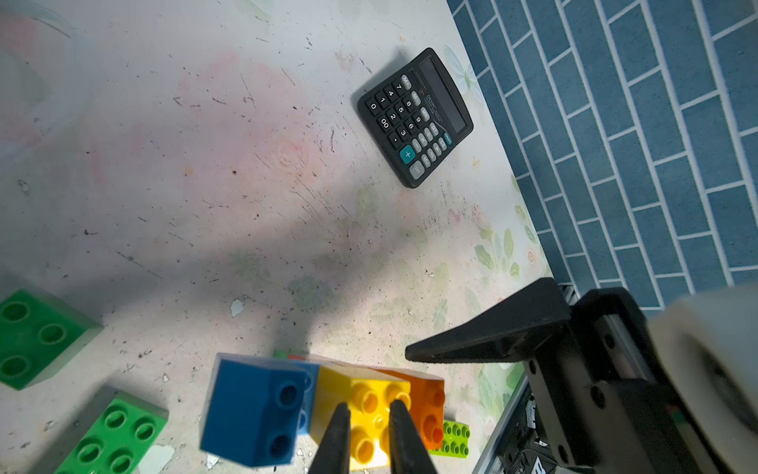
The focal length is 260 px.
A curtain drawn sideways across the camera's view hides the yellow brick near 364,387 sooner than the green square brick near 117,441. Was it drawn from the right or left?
right

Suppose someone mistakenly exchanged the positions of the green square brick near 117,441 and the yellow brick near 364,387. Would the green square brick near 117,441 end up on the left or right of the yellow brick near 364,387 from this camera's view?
right

